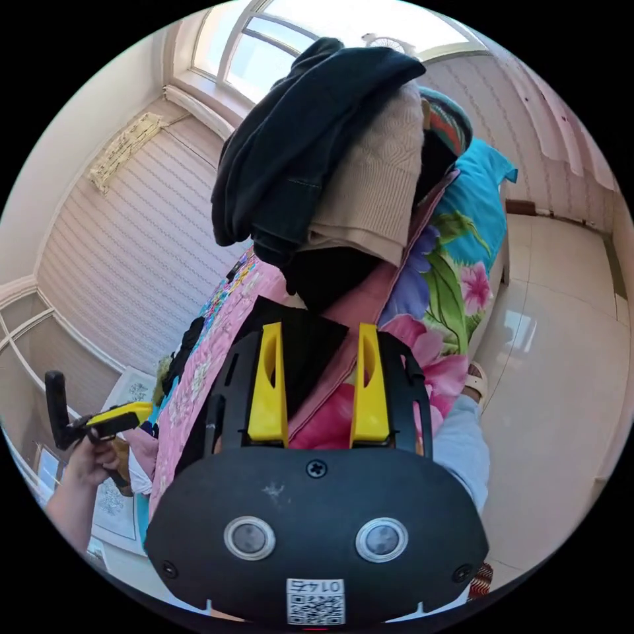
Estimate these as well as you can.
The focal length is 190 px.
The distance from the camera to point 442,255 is 21.3 centimeters.
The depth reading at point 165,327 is 202.5 centimeters.
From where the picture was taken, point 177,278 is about 190.6 centimeters away.
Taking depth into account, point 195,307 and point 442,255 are 268.0 centimeters apart.
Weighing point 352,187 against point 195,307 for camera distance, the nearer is point 352,187.
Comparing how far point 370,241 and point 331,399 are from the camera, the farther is point 331,399.
